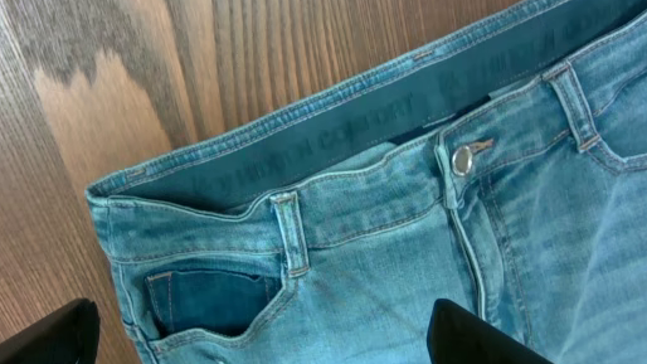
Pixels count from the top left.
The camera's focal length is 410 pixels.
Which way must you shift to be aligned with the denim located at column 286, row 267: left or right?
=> right
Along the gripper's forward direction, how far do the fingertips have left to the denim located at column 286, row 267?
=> 11 centimetres
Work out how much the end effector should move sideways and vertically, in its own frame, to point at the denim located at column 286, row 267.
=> 1 centimetre right / 7 centimetres down
